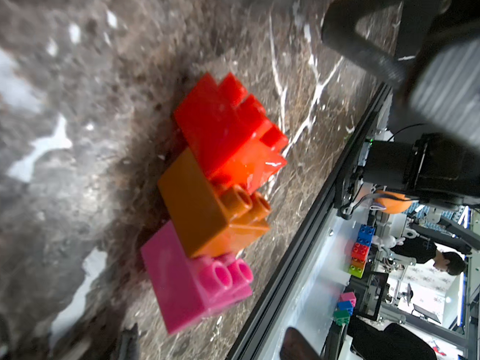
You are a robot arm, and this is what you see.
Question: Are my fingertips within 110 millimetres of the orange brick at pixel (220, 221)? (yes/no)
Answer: yes

